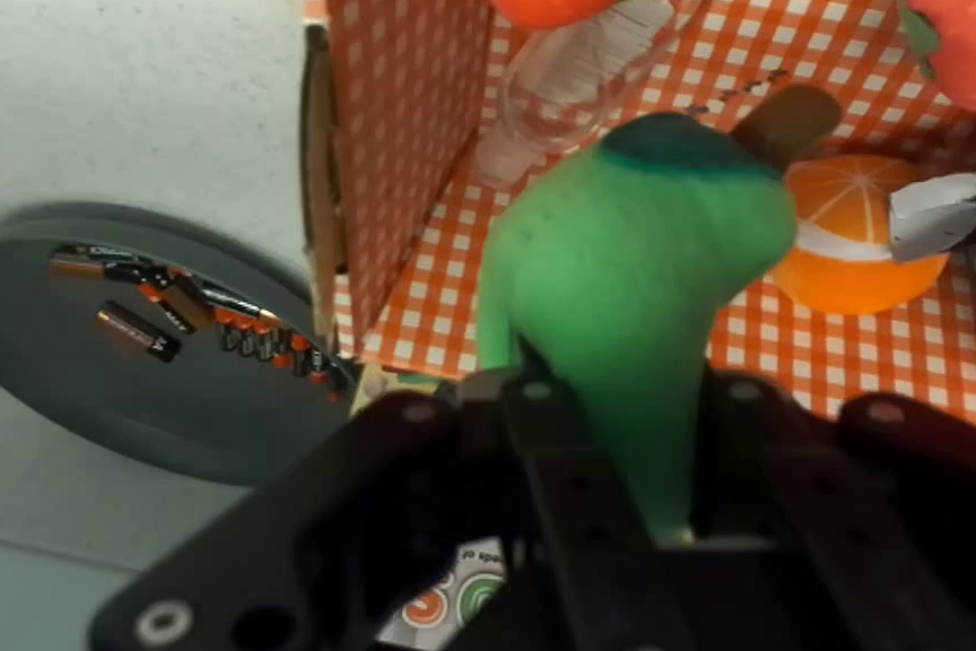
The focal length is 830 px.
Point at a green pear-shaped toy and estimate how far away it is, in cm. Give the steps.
Pixel: (652, 224)
Edges: (483, 259), (706, 342)
Span in the image = sqrt((706 - 483)^2 + (342 - 259)^2) = 238 px
True span ≈ 4.2 cm
Depth = focal length * true span / span in the image = 830 * 4.2 / 238 = 14.6 cm
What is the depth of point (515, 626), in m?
0.081
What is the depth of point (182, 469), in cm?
58.3
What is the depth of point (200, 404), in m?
0.505
